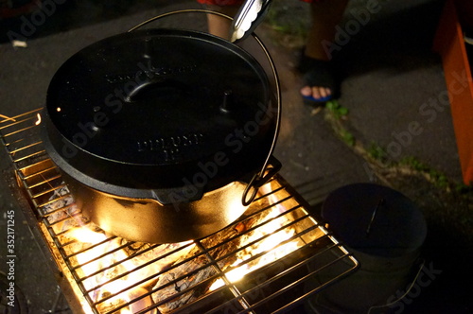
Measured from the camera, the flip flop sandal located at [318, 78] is 1765 mm away.
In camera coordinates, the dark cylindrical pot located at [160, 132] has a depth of 945 mm.
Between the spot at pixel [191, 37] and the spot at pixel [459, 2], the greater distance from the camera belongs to the spot at pixel [459, 2].
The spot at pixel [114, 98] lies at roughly 975 mm from the camera.
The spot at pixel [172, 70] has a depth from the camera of 1014 mm.
